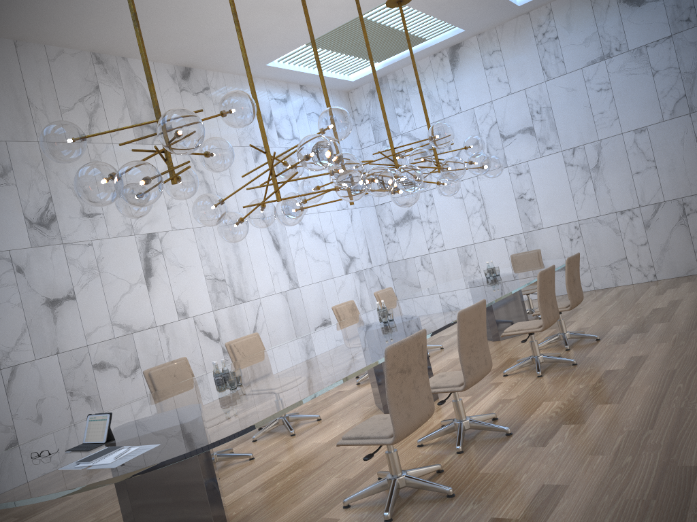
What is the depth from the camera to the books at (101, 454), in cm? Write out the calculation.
Opposite edges: (76, 465), (118, 446)
Physical size parallel to the image plane ≈ 24.1 cm
Apparent size = √((118 - 76)² + (465 - 446)²) = 46 px
Focal length ≈ 600 px
Distance = focal length × physical size / apparent size = 600 × 24.1 / 46 = 314.3 cm
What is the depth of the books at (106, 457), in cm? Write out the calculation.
Opposite edges: (75, 466), (138, 447)
Physical size parallel to the image plane ≈ 33.5 cm
Apparent size = √((138 - 75)² + (466 - 447)²) = 66 px
Distance = focal length × physical size / apparent size = 600 × 33.5 / 66 = 304.5 cm
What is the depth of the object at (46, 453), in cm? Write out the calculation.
Opposite edges: (30, 456), (58, 450)
Physical size parallel to the image plane ≈ 16.8 cm
Apparent size = √((58 - 30)² + (456 - 450)²) = 29 px
Distance = focal length × physical size / apparent size = 600 × 16.8 / 29 = 347.6 cm
